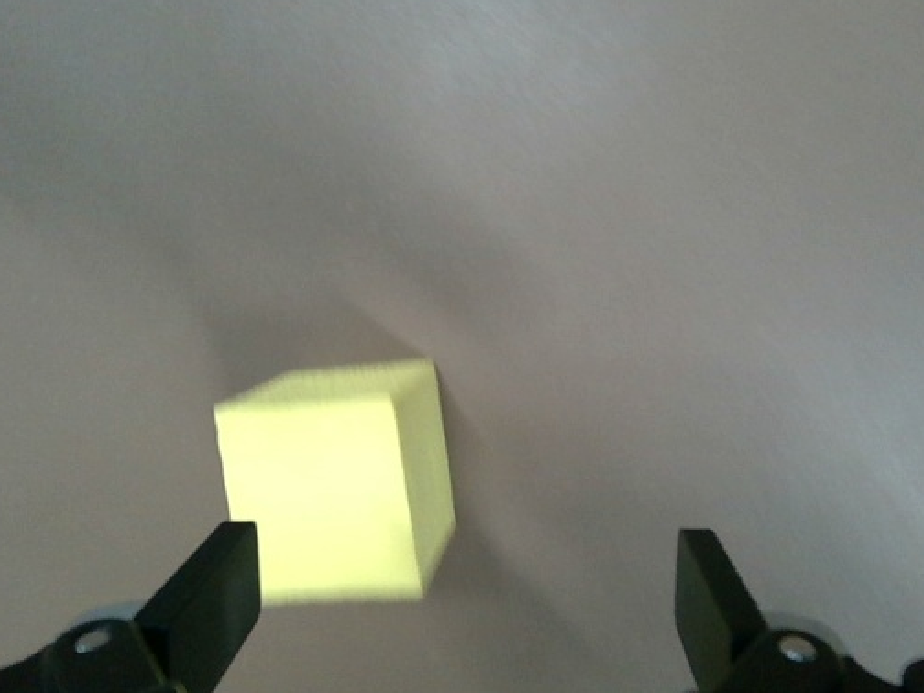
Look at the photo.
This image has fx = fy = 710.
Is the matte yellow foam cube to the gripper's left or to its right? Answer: left
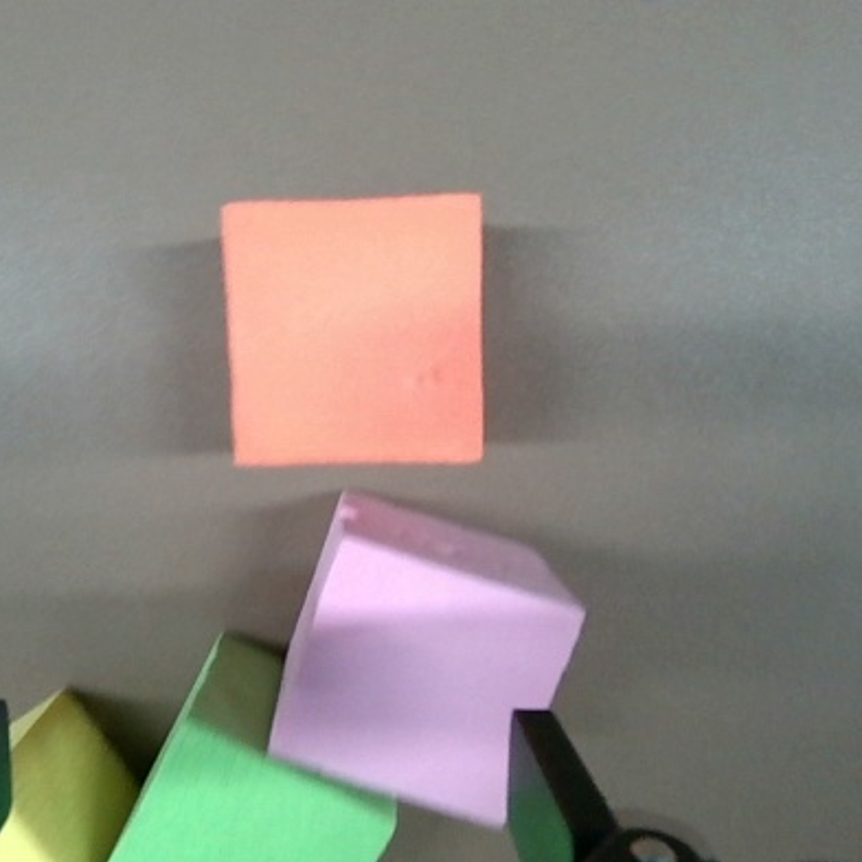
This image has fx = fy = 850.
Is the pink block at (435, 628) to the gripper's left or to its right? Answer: right
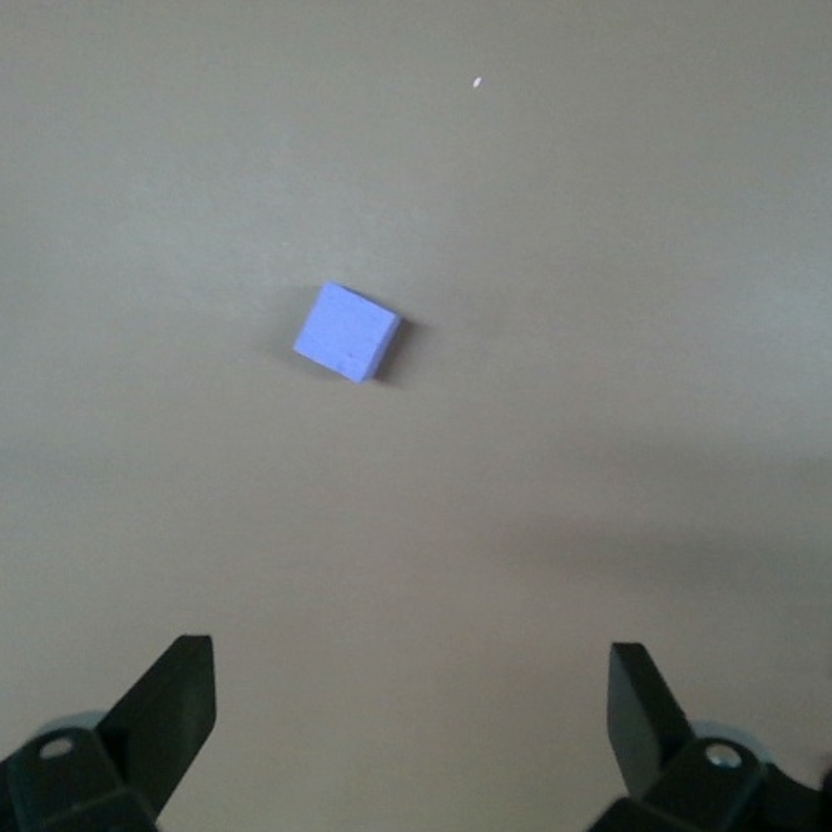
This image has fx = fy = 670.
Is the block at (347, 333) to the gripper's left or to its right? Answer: left
